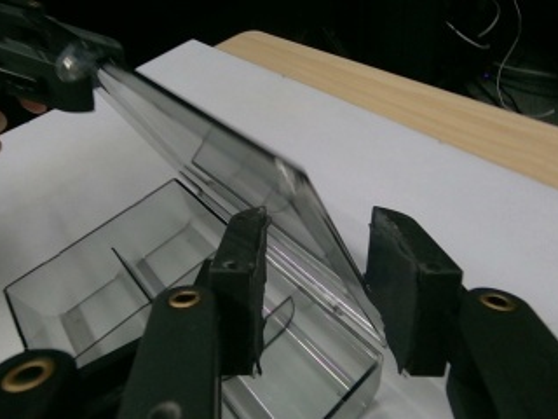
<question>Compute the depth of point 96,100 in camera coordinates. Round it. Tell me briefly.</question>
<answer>The camera is separated from point 96,100 by 49cm.</answer>
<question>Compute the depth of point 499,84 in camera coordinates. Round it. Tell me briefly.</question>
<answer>The camera is separated from point 499,84 by 147cm.</answer>
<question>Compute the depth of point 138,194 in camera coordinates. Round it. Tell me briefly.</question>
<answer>The camera is separated from point 138,194 by 34cm.</answer>
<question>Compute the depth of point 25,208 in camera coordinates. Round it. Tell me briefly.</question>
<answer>The camera is separated from point 25,208 by 36cm.</answer>
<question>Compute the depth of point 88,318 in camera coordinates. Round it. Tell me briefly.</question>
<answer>The camera is separated from point 88,318 by 26cm.</answer>
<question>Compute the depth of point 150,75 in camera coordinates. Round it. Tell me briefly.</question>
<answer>The camera is separated from point 150,75 by 51cm.</answer>
